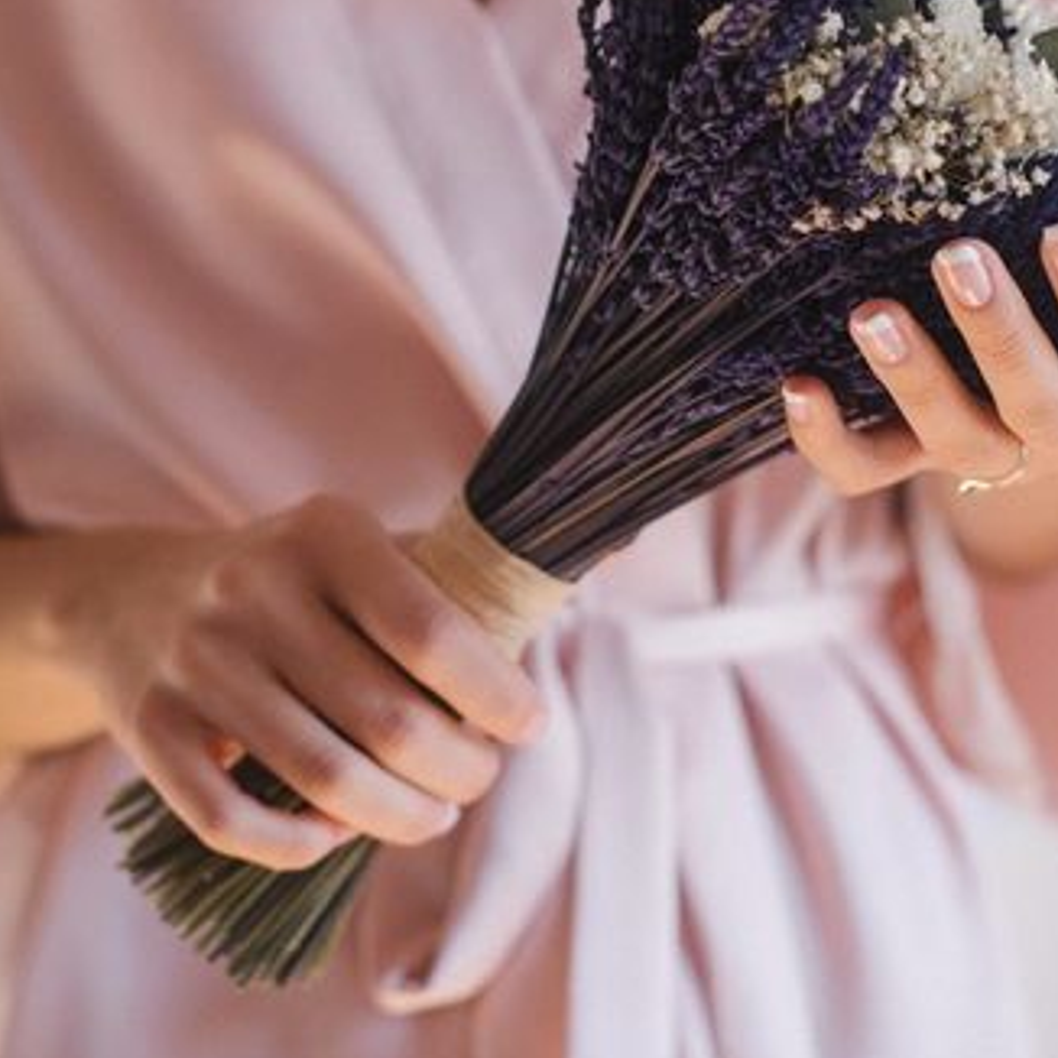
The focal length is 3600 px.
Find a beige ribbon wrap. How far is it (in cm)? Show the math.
Pixel: (488, 579)
Edge pixels: (430, 530), (543, 627)
Apparent size = sqrt((543 - 430)**2 + (627 - 530)**2) = 149 px
True size ~ 3.9 cm
Distance from the camera = focal length * true size / apparent size = 3600 * 3.9 / 149 = 94.2 cm
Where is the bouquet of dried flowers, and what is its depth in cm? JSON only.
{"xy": [744, 245], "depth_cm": 86.3}
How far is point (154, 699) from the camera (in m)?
0.985
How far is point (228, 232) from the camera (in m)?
1.115
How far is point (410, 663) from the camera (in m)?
0.936
